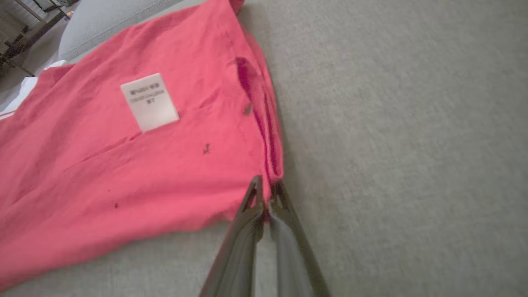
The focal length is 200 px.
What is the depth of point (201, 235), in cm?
12.2
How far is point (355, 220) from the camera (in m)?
0.105
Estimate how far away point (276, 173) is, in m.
0.110
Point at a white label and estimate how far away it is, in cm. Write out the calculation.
Pixel: (149, 102)
Edges: (139, 79), (160, 125)
Apparent size = √((160 − 139)² + (125 − 79)²) = 51 px
Physical size ≈ 3.2 cm
Depth = focal length × physical size / apparent size = 200 × 3.2 / 51 = 12.5 cm
